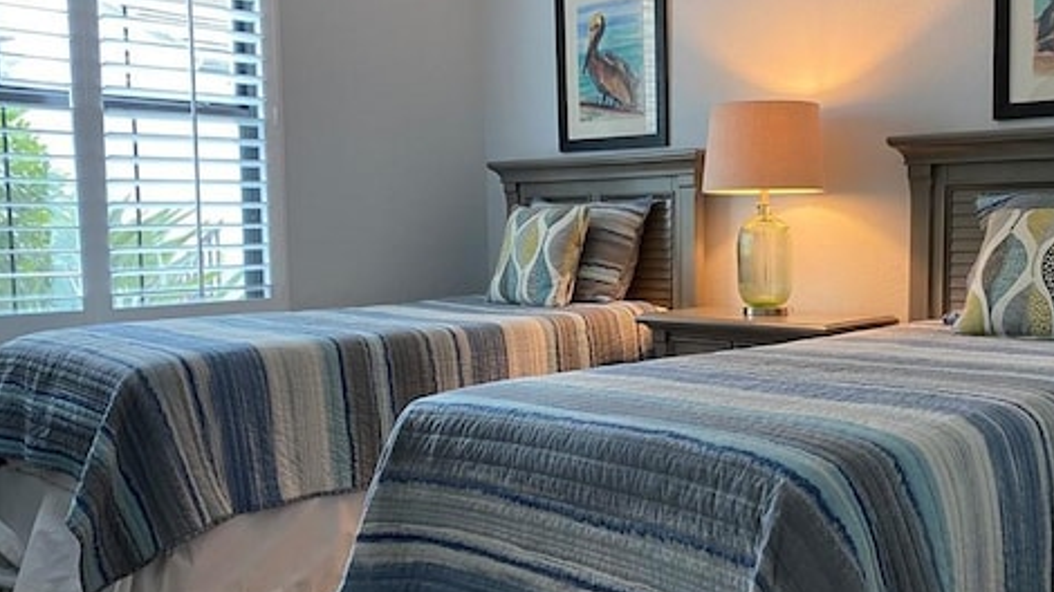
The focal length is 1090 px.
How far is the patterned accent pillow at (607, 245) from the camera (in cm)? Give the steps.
Endpoints: (620, 201), (604, 303)
Real size ≈ 38.3 cm
Apparent size = sqrt((620 - 604)^2 + (303 - 201)^2) = 103 px
Distance = focal length * real size / apparent size = 1090 * 38.3 / 103 = 405.3 cm
